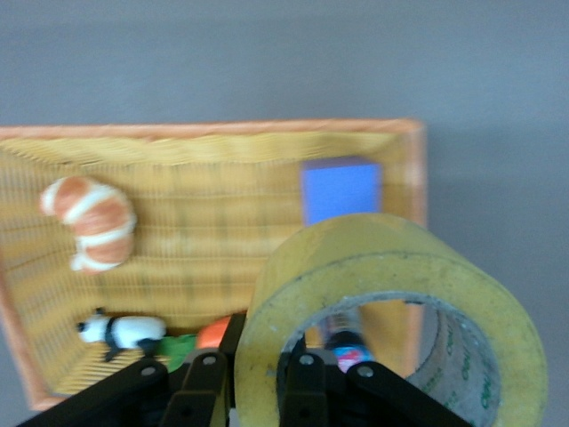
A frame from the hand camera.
Operator: How much distance lies between the orange-yellow basket seen at (177, 147) and the panda toy seen at (125, 331), point to point?
Robot: roughly 20.7 cm
Operator: in the picture how much farther away the panda toy seen at (125, 331) is than the orange-yellow basket seen at (177, 147)
Robot: roughly 5.5 cm
Operator: Which is nearer in depth, the carrot seen at (212, 333) or the shrimp sushi toy seen at (90, 222)?
Robot: the shrimp sushi toy
Operator: is the camera less than 20 cm away from the tape seen at (373, 258)
Yes or no?
Robot: yes
Operator: Camera distance of pixel (356, 330)?
Robot: roughly 33.2 cm
Operator: Is pixel (65, 206) or pixel (486, 265) the nearer one?
Robot: pixel (65, 206)
Operator: Compute the depth of pixel (261, 229) in camera coordinates.
Robot: roughly 36.9 cm
Operator: Pick the nearer of pixel (432, 391) and pixel (84, 382).
Robot: pixel (432, 391)
